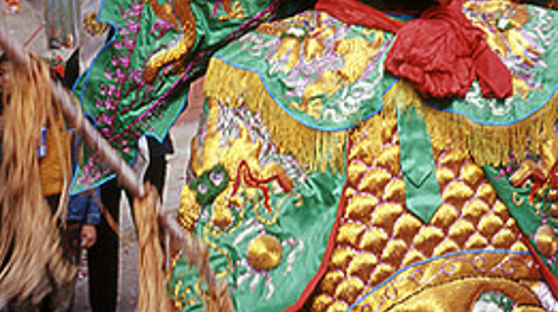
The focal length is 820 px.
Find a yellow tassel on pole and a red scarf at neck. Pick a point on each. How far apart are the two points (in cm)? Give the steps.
Yellow tassel on pole: pixel (24, 199), depth ≈ 151.5 cm
Red scarf at neck: pixel (430, 45), depth ≈ 155.5 cm
Offset across the image ≈ 81.0 cm
Depth offset = 155.5 - 151.5 = 4.0 cm
Straight-line distance = √(offset across the image² + depth offset²) = √(81.0² + 4.0²) = 81.1 cm
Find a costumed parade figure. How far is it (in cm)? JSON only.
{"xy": [379, 107], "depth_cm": 159.2}
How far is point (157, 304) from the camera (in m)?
1.588
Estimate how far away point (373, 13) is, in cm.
166.3
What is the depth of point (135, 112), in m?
1.718
